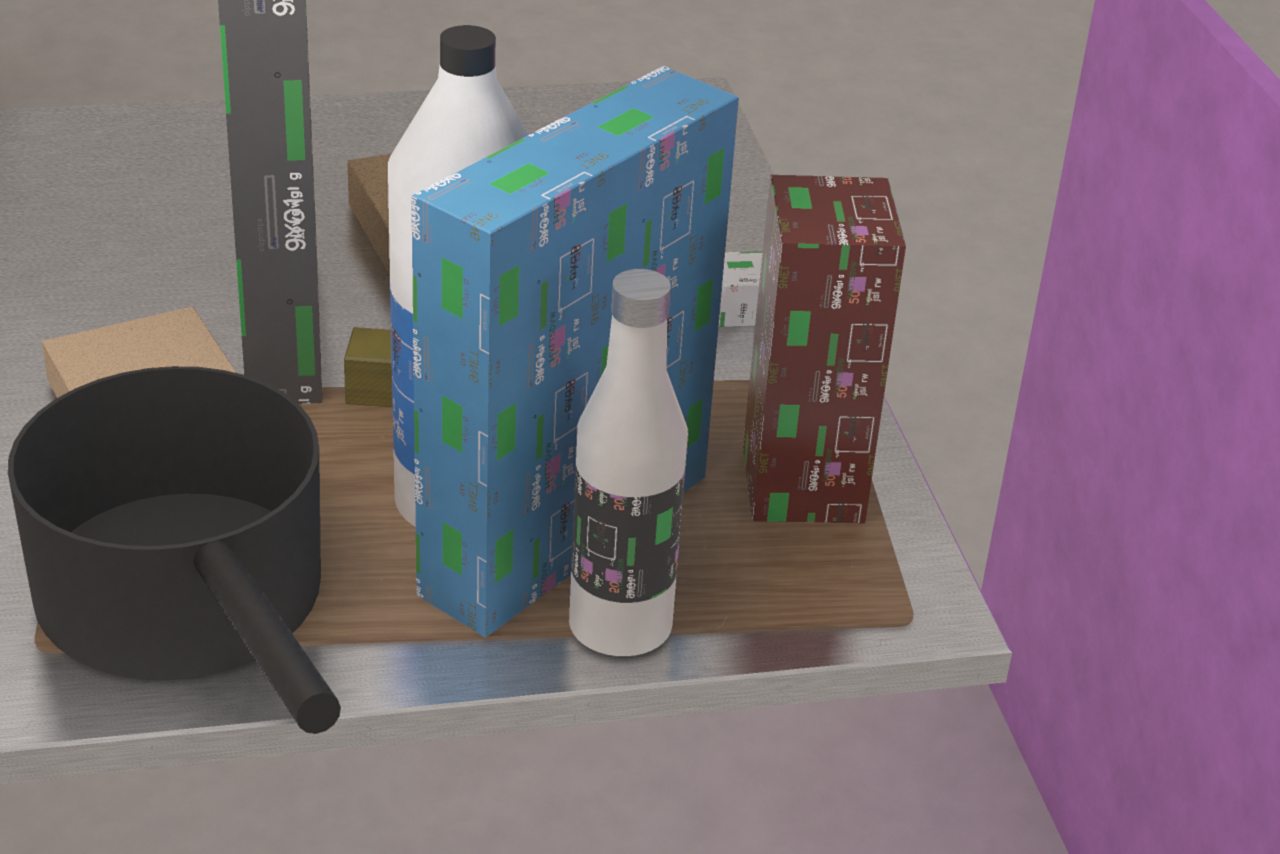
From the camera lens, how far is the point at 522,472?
1.17 meters

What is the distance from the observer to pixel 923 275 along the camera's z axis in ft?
9.52

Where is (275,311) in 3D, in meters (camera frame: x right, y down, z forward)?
(-0.231, -0.073, 1.343)

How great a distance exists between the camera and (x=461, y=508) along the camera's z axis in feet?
3.85

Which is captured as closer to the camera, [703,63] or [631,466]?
[631,466]

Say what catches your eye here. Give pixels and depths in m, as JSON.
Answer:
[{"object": "cube", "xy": [368, 368], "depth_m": 1.372}, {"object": "bottle", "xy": [629, 481], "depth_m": 1.134}]

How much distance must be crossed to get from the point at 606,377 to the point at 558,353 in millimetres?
40

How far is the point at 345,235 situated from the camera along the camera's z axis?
1567 mm

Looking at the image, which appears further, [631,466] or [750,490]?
[750,490]

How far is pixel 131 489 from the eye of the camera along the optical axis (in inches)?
50.62

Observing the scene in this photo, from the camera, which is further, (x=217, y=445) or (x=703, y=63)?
(x=703, y=63)

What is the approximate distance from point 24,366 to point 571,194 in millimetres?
494

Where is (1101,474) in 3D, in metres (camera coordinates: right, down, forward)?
(0.415, 0.043, 1.909)

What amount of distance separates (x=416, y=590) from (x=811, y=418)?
255mm

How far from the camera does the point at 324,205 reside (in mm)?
1600

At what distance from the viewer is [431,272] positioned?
1099 millimetres

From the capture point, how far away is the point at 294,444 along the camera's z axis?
48.89 inches

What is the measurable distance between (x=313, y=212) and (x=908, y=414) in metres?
1.44
